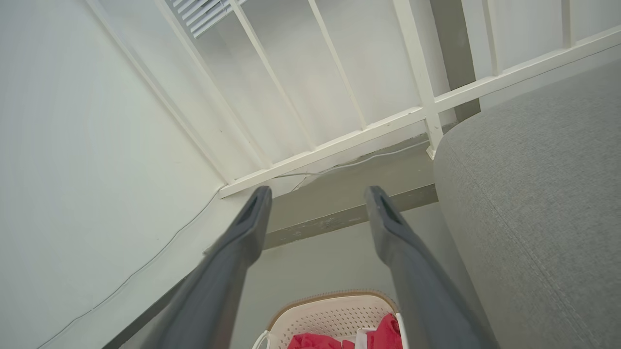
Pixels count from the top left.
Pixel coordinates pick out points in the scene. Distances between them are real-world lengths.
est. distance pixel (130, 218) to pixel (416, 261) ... 1.039 metres.
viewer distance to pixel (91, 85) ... 0.726 metres.
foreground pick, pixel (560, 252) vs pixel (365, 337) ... Pixel (560, 252).
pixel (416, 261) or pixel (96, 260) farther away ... Pixel (96, 260).
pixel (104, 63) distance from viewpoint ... 0.738 metres.
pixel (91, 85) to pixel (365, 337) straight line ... 1.040 metres.
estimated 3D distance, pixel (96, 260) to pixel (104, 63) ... 0.669 metres.
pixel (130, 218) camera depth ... 0.842 metres.
